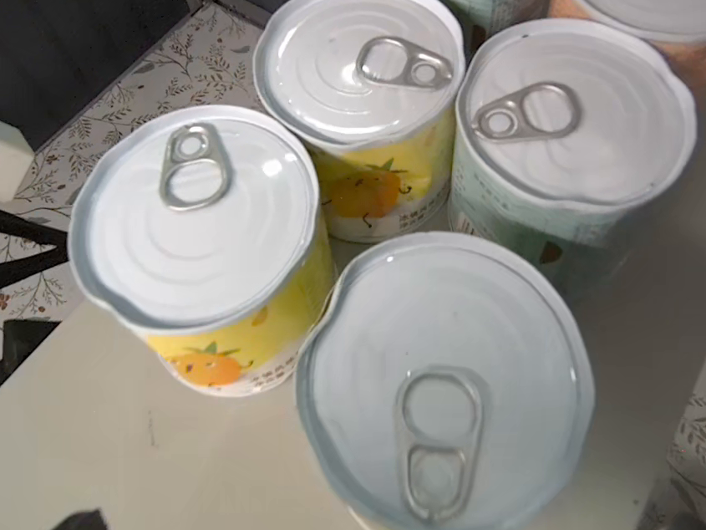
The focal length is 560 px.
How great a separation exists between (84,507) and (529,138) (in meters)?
0.187

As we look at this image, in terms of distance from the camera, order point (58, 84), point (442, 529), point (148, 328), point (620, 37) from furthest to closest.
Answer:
point (58, 84) → point (620, 37) → point (148, 328) → point (442, 529)

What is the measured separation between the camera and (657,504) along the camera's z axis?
1.616 ft

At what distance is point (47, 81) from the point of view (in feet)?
2.497

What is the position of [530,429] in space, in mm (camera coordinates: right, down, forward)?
(43, 37, 137)

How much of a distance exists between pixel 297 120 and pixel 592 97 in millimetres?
97

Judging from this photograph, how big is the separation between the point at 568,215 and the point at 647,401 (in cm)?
7.7

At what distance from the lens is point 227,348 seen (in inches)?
6.71

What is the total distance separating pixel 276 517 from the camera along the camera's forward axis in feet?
0.633

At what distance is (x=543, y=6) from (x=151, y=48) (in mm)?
703

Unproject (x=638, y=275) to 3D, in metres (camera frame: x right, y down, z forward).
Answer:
(0.111, 0.003, 0.213)

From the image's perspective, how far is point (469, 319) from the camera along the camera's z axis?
0.151 meters

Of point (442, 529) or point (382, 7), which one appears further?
point (382, 7)

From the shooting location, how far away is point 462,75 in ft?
0.607

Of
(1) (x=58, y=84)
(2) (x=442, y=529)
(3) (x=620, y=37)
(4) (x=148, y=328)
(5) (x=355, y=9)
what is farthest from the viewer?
(1) (x=58, y=84)

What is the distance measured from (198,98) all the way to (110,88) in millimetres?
126

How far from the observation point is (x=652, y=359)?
20.0 cm

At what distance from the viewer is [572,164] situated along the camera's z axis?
0.551 ft

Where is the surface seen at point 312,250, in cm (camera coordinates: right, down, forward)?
(-1.1, -0.5, 16.7)

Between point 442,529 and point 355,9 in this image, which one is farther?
point 355,9

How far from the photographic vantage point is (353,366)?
0.491 ft

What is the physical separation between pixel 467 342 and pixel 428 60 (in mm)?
96
